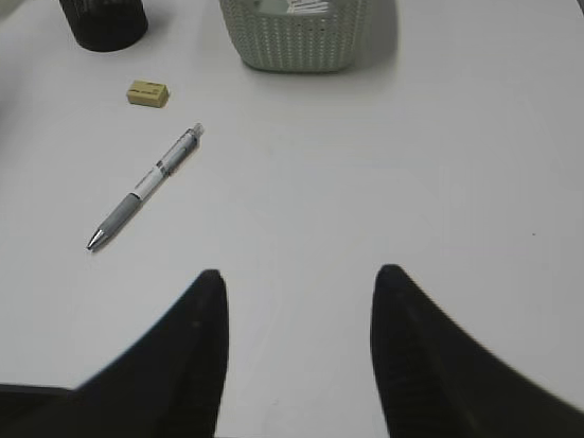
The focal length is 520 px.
(1) Which is farther from the spot the photo was taken from, the spot at (484, 7) or the spot at (311, 253)?
Solution: The spot at (484, 7).
(2) Which is farther from the spot the photo was taken from, the spot at (474, 401) or the spot at (76, 325)?
Solution: The spot at (76, 325).
(3) Which is farther from the spot the photo was taken from, the spot at (284, 59) or the spot at (428, 203)?
Solution: The spot at (284, 59).
(4) Can you tell how far the spot at (52, 252) is from the camera?
Solution: About 403mm.
(5) Compute the norm of the vector from the spot at (311, 253) to the spot at (474, 401).
Solution: About 322mm.
(6) The spot at (284, 59) to the spot at (484, 7), how far?
Solution: About 243mm.
